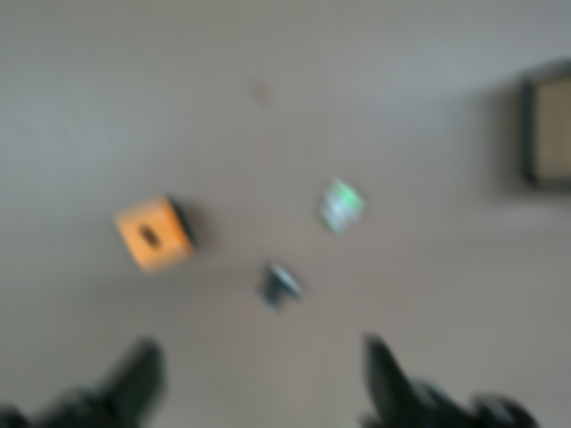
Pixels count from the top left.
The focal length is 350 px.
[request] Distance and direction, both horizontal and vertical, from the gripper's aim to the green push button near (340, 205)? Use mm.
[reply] 87 mm to the right; 49 mm up.
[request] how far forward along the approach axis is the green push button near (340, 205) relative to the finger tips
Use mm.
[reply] 358 mm.
